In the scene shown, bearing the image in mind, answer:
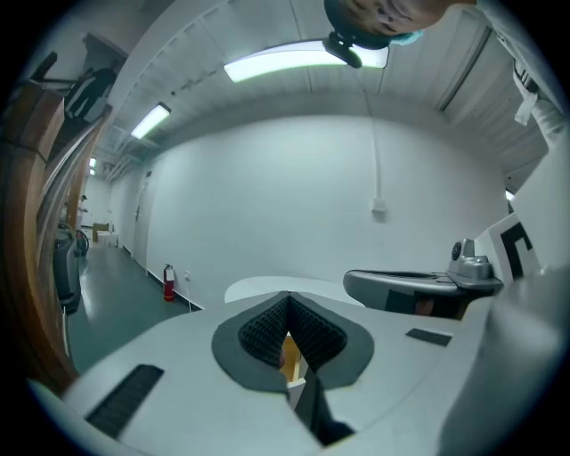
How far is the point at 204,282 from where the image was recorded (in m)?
1.212

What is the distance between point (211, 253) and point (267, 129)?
1.354m

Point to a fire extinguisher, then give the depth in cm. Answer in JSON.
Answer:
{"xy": [167, 283], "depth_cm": 119.6}

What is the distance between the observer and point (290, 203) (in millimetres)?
1041

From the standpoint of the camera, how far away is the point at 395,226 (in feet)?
2.705

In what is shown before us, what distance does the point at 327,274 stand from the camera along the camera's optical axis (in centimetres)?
92.9

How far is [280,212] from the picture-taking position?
3.464ft

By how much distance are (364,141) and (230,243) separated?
4.827 ft

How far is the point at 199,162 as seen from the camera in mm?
1383

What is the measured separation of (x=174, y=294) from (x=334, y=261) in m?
1.898

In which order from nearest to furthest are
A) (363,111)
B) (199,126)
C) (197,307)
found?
(363,111)
(197,307)
(199,126)

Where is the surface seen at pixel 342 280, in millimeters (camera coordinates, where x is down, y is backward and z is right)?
(381, -899, 397)

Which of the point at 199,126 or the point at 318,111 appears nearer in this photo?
the point at 318,111

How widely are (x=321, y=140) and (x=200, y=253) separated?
5.219 feet

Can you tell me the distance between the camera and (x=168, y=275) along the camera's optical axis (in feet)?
3.954

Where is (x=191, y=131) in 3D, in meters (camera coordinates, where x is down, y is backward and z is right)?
(-1.473, -1.532, -1.460)

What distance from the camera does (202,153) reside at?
138.5 centimetres

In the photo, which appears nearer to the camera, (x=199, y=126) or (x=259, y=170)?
(x=259, y=170)
